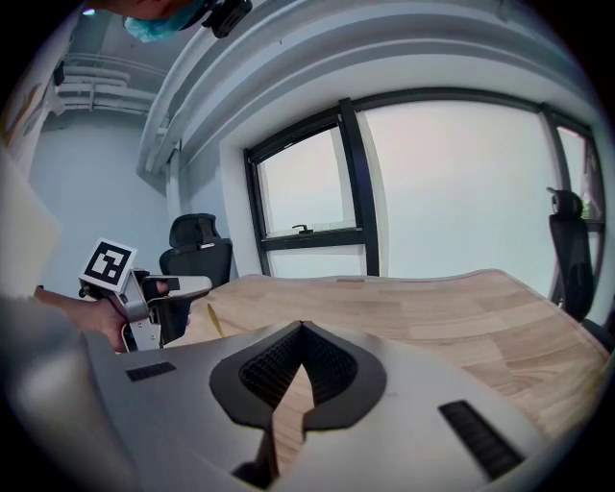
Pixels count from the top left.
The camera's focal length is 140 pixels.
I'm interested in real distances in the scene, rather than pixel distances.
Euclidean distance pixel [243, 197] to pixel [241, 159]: 0.341 m
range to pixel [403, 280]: 0.506 m
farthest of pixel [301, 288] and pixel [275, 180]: pixel [275, 180]
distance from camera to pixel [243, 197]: 1.088 m
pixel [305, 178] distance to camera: 0.988 m
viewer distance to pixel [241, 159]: 1.060 m
